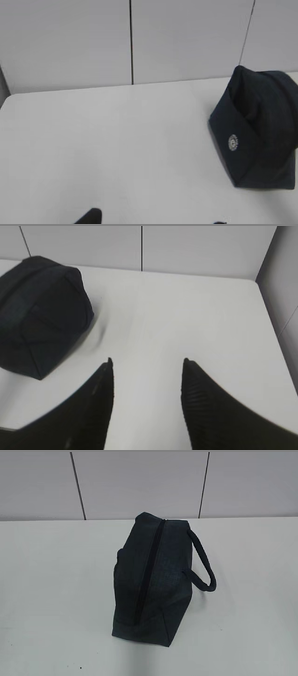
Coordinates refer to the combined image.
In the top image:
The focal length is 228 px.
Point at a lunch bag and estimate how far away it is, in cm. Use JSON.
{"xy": [255, 131], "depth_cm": 42.5}
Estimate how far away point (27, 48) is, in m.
0.68
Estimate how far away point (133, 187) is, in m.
0.48
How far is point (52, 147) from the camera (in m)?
0.57
